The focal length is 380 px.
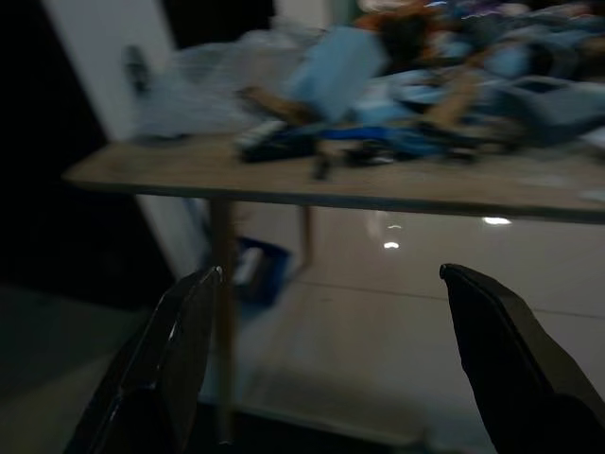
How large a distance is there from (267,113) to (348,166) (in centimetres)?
17.7

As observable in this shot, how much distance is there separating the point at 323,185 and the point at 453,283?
0.941ft

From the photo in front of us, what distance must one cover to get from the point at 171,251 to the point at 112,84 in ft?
1.56

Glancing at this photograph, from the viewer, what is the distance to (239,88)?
55.2 cm

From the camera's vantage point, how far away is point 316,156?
43.2 cm

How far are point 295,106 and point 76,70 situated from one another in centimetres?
60.5

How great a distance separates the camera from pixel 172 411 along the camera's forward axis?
0.07 meters

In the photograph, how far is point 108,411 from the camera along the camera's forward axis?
6.2 cm

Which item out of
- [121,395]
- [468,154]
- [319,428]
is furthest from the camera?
[319,428]

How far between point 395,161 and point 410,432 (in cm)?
71.0

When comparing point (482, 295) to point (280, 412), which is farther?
point (280, 412)

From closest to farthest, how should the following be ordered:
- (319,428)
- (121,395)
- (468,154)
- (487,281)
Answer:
(121,395) < (487,281) < (468,154) < (319,428)

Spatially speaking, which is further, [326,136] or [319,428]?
[319,428]

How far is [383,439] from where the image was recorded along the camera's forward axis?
2.778 ft

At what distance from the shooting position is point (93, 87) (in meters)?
0.88

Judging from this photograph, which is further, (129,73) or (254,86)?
(129,73)

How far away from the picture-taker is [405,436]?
84.2 centimetres

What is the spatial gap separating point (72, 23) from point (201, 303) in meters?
0.98

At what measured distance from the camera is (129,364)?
0.07 m

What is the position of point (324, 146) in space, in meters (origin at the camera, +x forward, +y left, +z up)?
(0.446, -0.026, 0.087)

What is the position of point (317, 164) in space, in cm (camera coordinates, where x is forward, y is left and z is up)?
(42.0, -1.7, 6.2)

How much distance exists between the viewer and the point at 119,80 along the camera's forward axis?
3.076 ft

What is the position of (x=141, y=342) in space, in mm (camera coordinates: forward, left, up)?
(73, 30, -23)
